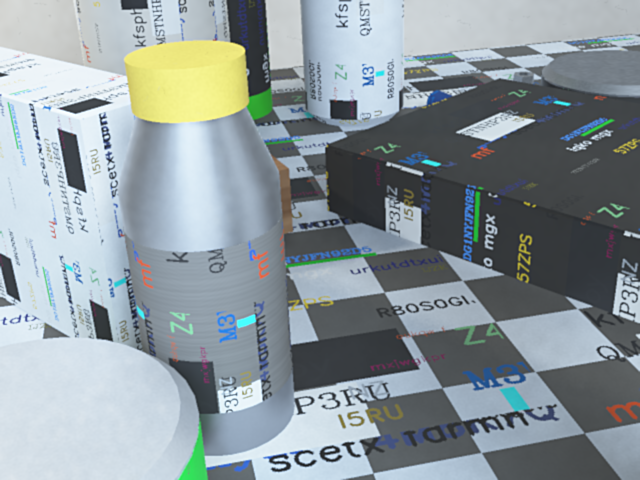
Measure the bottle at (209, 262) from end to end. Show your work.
True size ≈ 11.4 cm
Edges: (177, 42), (238, 452)
Apparent size = √((238 − 177)² + (452 − 42)²) = 415 px
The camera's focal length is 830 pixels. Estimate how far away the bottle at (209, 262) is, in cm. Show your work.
Depth = focal length × true size ÷ apparent size = 830 × 11.4 ÷ 415 = 22.8 cm
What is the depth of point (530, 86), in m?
0.44
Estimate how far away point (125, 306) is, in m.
0.27
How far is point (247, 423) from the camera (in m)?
0.23
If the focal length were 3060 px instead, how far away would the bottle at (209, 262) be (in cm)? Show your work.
Depth = focal length × true size ÷ apparent size = 3060 × 11.4 ÷ 415 = 84.1 cm
